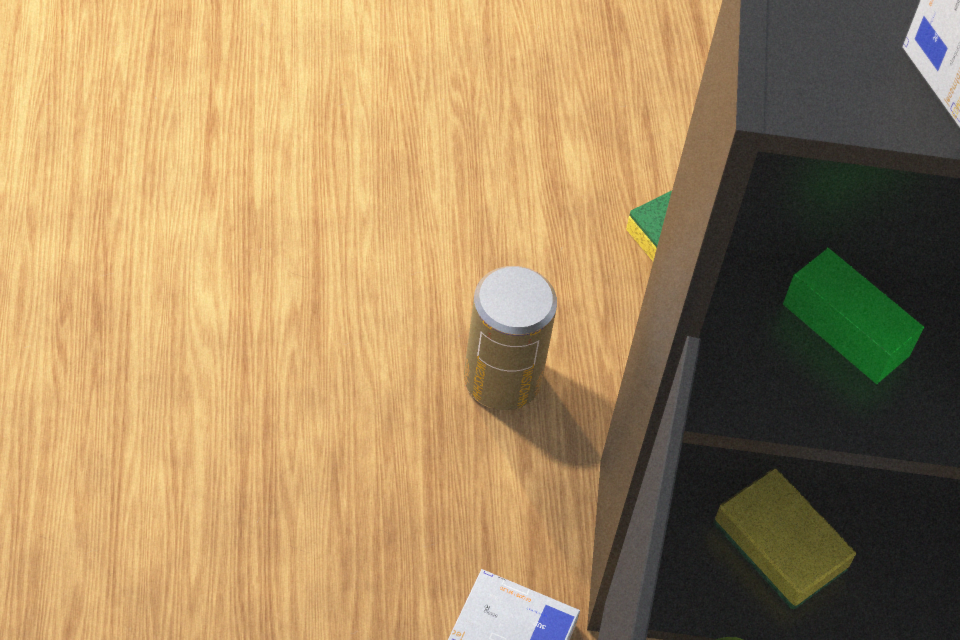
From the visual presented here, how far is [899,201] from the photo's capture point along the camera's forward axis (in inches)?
47.57

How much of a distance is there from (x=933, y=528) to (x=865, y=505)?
0.057 m

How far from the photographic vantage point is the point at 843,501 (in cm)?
150.0

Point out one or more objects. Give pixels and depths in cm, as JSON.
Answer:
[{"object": "block", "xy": [852, 315], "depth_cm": 119.9}, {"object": "can", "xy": [509, 337], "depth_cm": 144.6}]

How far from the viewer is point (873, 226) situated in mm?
1232

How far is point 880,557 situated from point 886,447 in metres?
0.313

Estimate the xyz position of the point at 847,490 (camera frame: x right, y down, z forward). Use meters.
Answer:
(0.299, 0.139, 1.507)

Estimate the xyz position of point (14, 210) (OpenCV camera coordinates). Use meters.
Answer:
(-0.407, -0.096, 1.617)

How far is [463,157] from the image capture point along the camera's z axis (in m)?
1.690

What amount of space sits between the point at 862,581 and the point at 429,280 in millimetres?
447

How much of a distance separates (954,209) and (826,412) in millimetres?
158

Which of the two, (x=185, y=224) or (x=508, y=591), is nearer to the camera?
(x=508, y=591)

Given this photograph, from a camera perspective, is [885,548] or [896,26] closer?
[896,26]

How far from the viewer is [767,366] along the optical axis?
3.983 feet

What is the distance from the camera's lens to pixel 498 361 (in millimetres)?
1477

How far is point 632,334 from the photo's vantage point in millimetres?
1594

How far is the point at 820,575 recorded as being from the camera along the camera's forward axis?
4.683 ft

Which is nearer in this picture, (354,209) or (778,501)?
(778,501)
